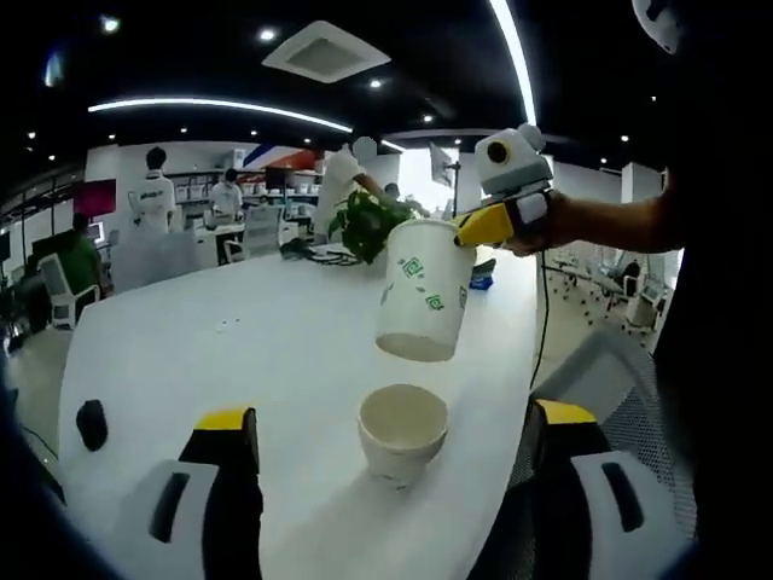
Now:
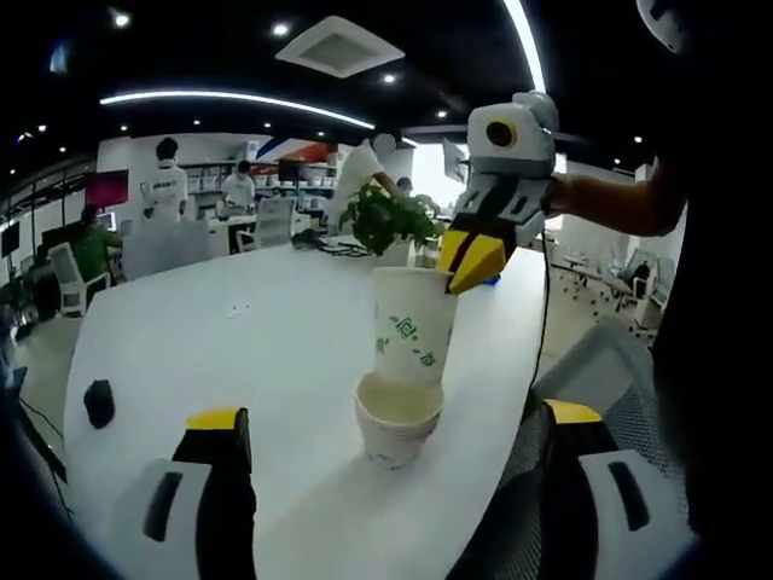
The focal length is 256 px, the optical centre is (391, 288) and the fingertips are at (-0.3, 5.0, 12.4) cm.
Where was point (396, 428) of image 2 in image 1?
[401, 451]
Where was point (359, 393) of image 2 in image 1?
[362, 415]
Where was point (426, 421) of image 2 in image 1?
[433, 443]
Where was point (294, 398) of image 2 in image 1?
[292, 415]
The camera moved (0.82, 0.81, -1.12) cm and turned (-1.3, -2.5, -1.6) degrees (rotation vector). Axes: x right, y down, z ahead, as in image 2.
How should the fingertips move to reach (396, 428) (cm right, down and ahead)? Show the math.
Match in image 1: (401, 451)
Lens distortion: too large to triangulate
Estimated depth ≈ 17.5 cm
Right of the camera ≈ 0.3 cm
Down from the camera ≈ 10.7 cm
Offset = (right, down, depth) − fingertips = (0.3, 10.7, 17.5) − (-0.3, 5.0, 12.4) = (0.6, 5.7, 5.1) cm
Between the fingers? no
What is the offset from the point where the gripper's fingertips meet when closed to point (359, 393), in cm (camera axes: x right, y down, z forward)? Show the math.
Match in image 1: (362, 415)
Lens distortion: too large to triangulate
Estimated depth ≈ 20.0 cm
Right of the camera ≈ -2.7 cm
Down from the camera ≈ 8.7 cm
Offset = (right, down, depth) − fingertips = (-2.7, 8.7, 20.0) − (-0.3, 5.0, 12.4) = (-2.4, 3.7, 7.6) cm
Between the fingers? no
